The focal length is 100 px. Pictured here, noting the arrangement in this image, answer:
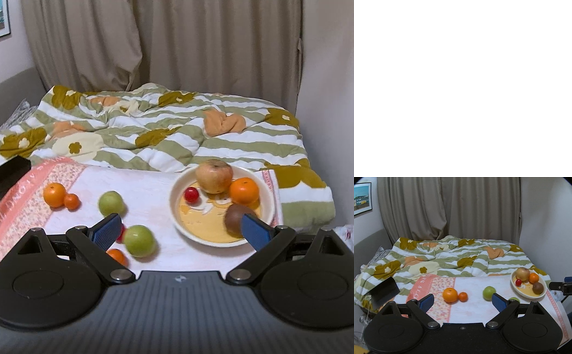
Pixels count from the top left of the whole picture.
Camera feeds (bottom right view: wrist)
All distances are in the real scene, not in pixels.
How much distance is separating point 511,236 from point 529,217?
51.3 centimetres

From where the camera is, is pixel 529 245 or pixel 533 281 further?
pixel 529 245

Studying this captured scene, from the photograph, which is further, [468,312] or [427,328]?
[468,312]

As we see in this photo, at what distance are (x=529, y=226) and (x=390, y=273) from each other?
1710mm

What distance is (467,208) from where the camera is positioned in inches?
48.34

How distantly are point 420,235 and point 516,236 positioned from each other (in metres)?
1.451

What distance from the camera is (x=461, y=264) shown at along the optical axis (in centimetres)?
89.3

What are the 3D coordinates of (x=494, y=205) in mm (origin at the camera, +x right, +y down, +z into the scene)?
(446, -938, 1166)

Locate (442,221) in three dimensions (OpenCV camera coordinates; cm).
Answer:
(-27.5, -67.0, 123.3)

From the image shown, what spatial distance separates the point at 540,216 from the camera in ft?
2.476

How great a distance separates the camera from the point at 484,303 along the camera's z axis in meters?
0.372

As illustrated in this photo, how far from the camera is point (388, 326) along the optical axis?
0.047m

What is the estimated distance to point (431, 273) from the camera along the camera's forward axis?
0.833 m

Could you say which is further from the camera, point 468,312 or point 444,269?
point 444,269

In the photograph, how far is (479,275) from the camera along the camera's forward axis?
0.766m

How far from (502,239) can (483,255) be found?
0.844 m

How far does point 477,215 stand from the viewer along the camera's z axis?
1.288 m
